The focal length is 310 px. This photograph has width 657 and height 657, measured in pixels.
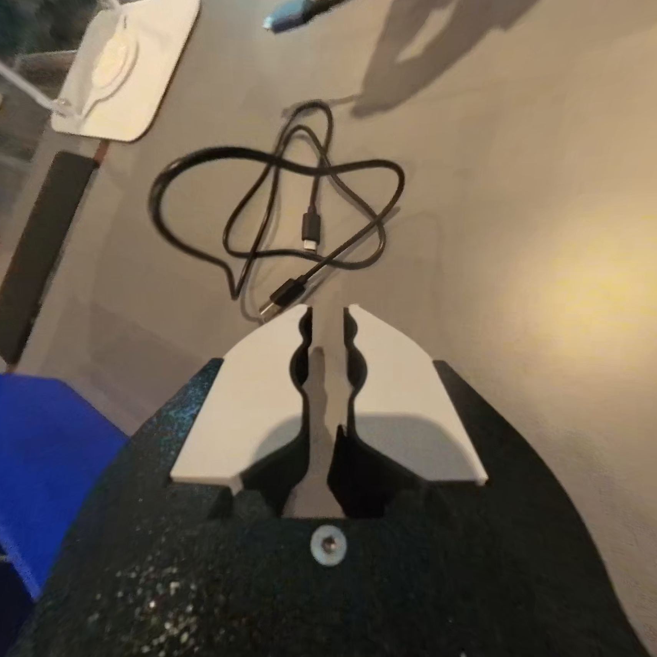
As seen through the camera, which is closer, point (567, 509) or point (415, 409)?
point (567, 509)

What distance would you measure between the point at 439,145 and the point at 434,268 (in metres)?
0.08

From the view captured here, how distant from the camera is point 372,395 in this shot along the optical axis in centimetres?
8.3

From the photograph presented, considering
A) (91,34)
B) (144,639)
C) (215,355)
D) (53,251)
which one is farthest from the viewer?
(91,34)

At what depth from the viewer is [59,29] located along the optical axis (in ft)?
7.37

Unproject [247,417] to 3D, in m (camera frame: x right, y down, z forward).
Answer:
(-0.020, 0.022, 0.076)

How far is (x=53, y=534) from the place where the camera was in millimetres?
135

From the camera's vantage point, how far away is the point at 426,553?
49 mm

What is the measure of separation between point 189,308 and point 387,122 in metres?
0.20

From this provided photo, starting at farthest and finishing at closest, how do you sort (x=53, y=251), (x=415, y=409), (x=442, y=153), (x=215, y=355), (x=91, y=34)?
(x=91, y=34)
(x=53, y=251)
(x=215, y=355)
(x=442, y=153)
(x=415, y=409)

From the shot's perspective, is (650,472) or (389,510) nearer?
(389,510)

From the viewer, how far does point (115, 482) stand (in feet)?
0.20

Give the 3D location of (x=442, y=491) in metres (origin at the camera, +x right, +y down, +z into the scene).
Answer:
(0.023, 0.032, 0.062)

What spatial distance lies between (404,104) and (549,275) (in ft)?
0.47

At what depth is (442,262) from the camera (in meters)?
0.17

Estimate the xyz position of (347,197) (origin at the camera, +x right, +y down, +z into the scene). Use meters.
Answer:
(0.012, -0.087, 0.206)

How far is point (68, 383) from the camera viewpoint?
297 mm

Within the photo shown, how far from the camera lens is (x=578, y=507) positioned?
0.434 ft

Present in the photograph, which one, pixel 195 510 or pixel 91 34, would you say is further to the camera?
pixel 91 34

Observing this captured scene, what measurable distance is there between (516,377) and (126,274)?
12.69 inches

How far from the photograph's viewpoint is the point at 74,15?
2.14 m

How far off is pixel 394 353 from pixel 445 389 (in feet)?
0.06

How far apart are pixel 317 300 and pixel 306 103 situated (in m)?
0.15
